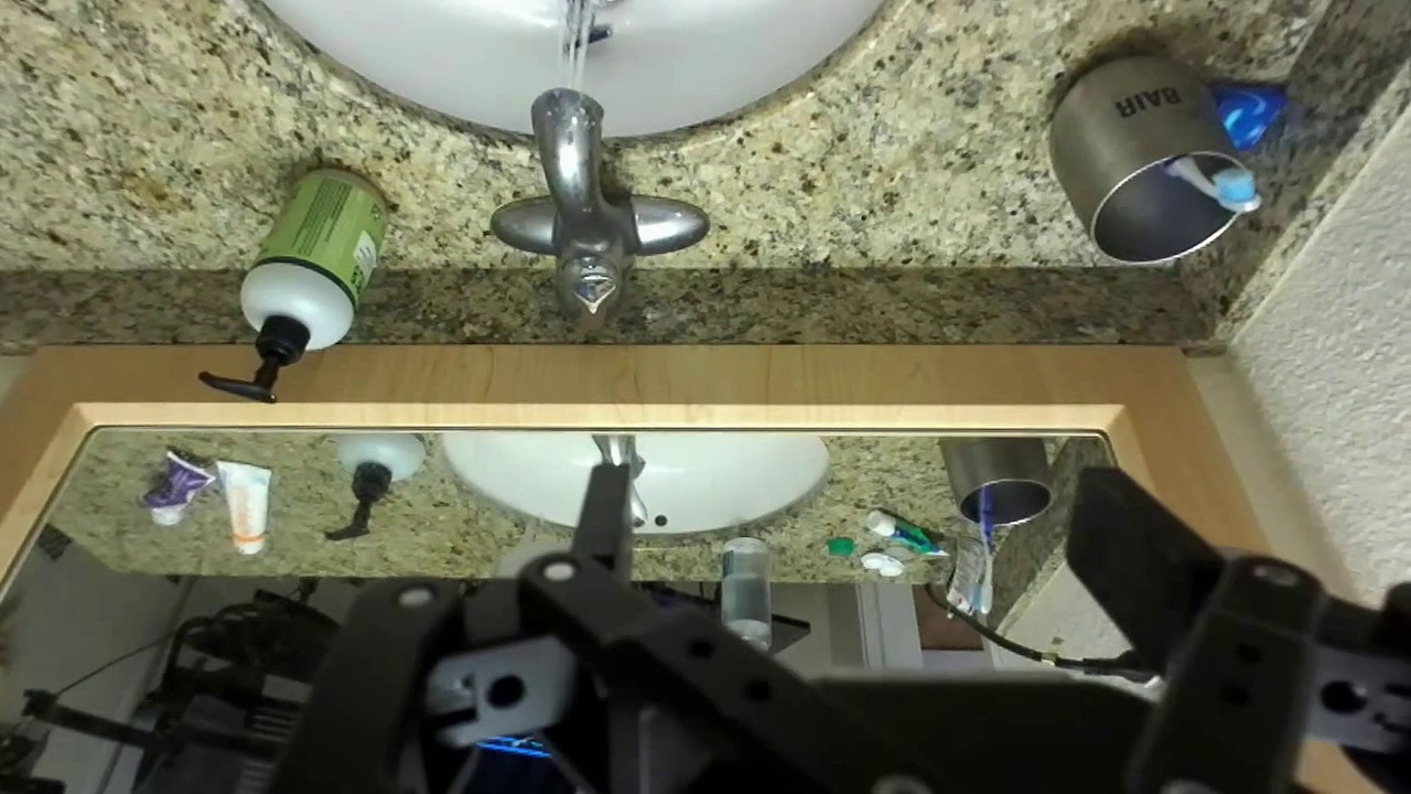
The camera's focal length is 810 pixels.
Input: how long is the cup
Roughly is fine. Reply in plain English.
Output: 123 millimeters, roughly.
